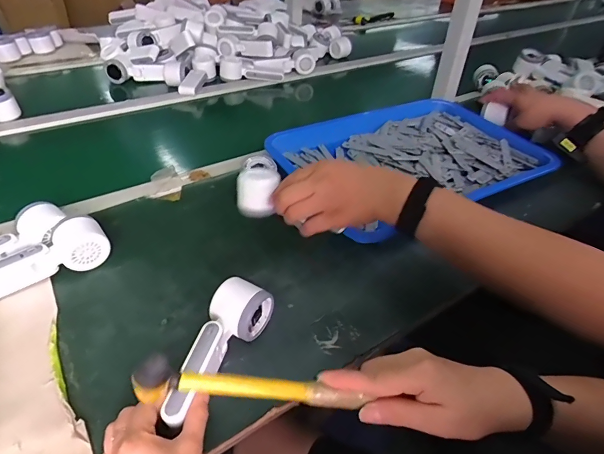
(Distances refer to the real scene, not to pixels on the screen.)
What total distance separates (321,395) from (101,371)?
25.6 centimetres

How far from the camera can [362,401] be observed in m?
0.31

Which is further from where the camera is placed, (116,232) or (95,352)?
(116,232)

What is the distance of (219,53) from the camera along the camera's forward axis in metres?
1.08

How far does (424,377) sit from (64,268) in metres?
0.46

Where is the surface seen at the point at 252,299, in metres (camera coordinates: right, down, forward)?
(-0.056, 0.081, 0.438)

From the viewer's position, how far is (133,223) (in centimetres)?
58.4

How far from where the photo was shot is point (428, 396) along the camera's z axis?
29.2cm

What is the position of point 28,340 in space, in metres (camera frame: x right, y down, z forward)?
(-0.303, 0.126, 0.431)

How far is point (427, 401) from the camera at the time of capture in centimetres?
29.2

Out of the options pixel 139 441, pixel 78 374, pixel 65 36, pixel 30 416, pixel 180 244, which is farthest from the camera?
pixel 65 36

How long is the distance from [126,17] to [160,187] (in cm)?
80.1

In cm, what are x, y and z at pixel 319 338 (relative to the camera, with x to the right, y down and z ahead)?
(2.0, 13.0, 45.8)

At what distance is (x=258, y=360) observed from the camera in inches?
17.10

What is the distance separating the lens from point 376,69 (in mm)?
1235

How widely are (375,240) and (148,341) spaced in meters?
0.32

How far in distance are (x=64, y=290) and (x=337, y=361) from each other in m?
0.35

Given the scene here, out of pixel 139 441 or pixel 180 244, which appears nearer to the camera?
pixel 139 441

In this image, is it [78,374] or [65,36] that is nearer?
[78,374]

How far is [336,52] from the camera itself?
48.15 inches

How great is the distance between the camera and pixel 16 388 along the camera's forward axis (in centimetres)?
39.4

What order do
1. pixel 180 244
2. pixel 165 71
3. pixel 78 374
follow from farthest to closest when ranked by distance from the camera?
pixel 165 71
pixel 180 244
pixel 78 374

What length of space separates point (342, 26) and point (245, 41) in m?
0.70
